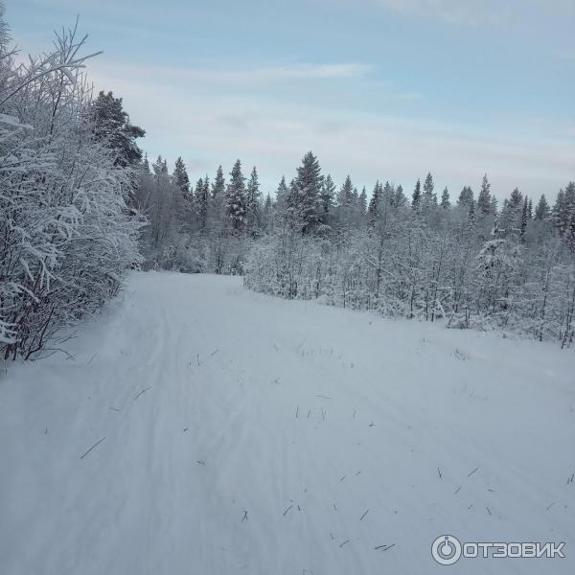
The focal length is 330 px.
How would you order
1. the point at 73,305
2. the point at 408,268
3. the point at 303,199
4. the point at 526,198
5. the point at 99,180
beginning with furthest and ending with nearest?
the point at 526,198, the point at 303,199, the point at 408,268, the point at 73,305, the point at 99,180

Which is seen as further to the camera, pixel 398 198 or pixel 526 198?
pixel 526 198

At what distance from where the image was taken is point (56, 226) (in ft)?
17.3

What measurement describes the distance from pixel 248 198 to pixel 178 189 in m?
13.1

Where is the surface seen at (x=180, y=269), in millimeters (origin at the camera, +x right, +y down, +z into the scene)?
(-13804, -2290, 42344)

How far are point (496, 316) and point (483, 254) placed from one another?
474 cm

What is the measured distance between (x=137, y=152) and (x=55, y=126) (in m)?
24.0

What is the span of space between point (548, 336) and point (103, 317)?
929 inches

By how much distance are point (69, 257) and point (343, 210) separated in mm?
62303

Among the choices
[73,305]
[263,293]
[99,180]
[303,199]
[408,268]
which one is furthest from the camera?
[303,199]

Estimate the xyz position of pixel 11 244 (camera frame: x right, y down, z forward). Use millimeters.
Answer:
(-3914, -606, 4656)

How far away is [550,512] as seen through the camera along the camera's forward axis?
4.04 m

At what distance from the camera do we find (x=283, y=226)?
78.3ft

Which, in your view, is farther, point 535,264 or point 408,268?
point 535,264

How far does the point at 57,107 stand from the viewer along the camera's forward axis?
6145 millimetres

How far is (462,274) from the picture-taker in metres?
22.0

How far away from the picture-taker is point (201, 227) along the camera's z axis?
189 feet

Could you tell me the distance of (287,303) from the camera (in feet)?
65.7

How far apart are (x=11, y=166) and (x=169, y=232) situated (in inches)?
1489

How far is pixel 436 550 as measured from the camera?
3.42 meters

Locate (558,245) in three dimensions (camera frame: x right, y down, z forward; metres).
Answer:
(17.65, -2.72, 21.38)

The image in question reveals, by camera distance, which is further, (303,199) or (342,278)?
(303,199)

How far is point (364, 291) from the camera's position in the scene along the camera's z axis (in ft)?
64.6
